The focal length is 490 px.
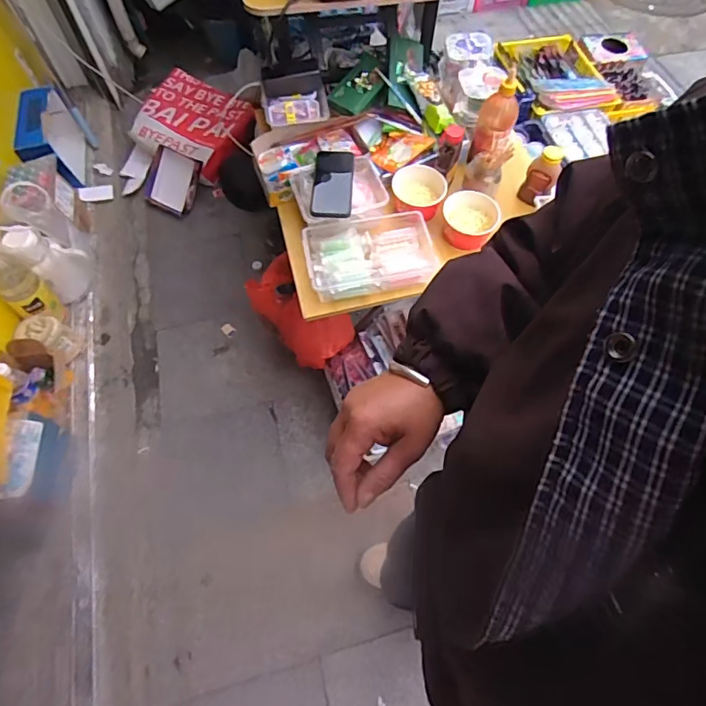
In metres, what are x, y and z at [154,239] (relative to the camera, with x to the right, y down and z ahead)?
(-0.635, -0.376, 1.561)

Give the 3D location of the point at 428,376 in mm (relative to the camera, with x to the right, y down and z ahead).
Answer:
(61, 15, 392)

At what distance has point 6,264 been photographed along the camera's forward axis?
1159 millimetres

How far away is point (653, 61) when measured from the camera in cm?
185.1

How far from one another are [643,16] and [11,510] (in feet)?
9.588

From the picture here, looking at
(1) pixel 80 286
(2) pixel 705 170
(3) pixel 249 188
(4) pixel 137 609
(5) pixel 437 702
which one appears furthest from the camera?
(3) pixel 249 188

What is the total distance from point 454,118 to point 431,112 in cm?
8.1

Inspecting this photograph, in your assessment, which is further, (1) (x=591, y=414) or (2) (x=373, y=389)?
(2) (x=373, y=389)

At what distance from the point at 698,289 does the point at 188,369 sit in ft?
4.516

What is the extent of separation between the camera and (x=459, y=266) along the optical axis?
0.408 meters

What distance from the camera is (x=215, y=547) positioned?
1.248 metres

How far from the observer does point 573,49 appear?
70.84 inches

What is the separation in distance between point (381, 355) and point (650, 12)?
84.69 inches

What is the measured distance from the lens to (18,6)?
134.1 cm

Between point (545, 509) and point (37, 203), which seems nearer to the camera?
point (545, 509)

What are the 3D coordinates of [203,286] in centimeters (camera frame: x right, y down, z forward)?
(-45.9, -21.6, 151.6)

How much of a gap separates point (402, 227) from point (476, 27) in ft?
5.658

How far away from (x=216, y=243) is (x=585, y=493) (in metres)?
1.525

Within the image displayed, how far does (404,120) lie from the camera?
3.491ft

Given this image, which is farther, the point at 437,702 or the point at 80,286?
the point at 80,286

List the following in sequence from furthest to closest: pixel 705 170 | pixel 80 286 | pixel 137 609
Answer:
pixel 80 286 → pixel 137 609 → pixel 705 170

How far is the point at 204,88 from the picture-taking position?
1.642 m

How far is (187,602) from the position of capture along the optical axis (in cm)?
118.7
